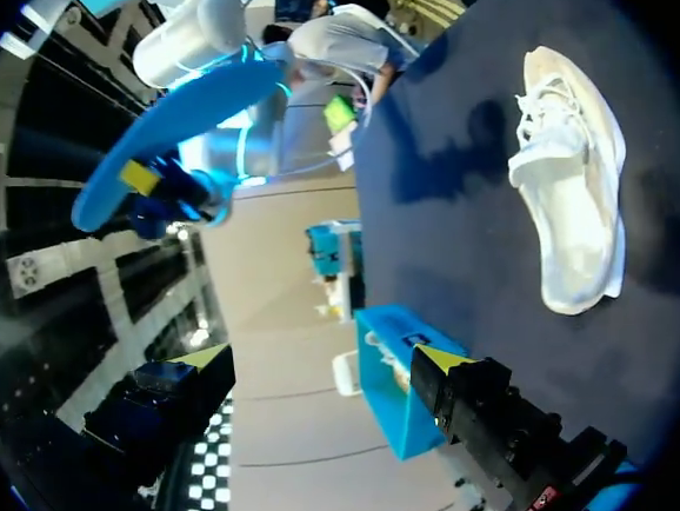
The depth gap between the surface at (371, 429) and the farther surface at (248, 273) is 0.5 m.
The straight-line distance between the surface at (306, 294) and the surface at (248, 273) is 0.6 m.
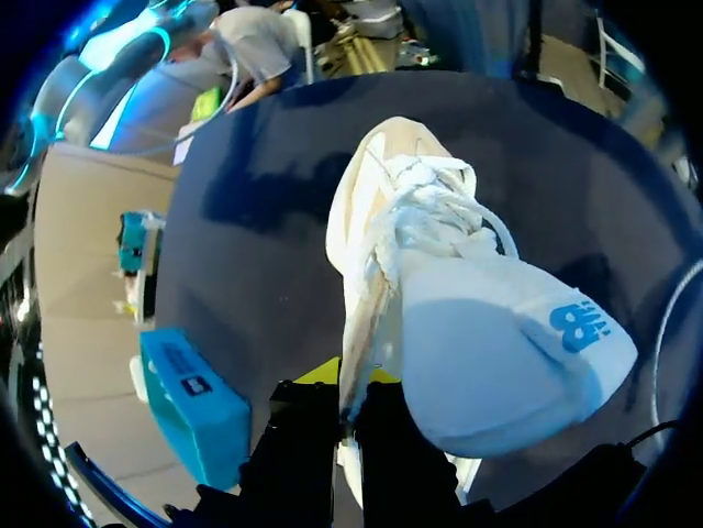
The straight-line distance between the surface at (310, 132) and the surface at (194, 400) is 0.5 m.
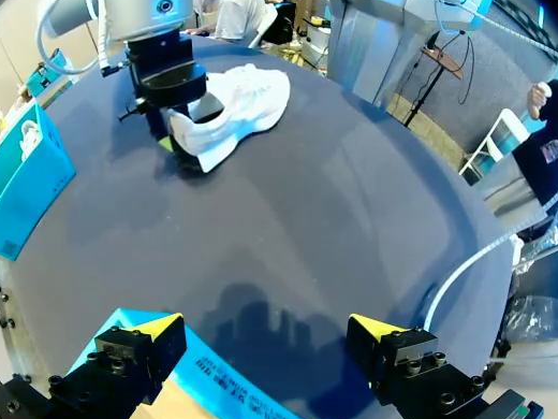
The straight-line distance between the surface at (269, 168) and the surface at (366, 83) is 0.7 m.
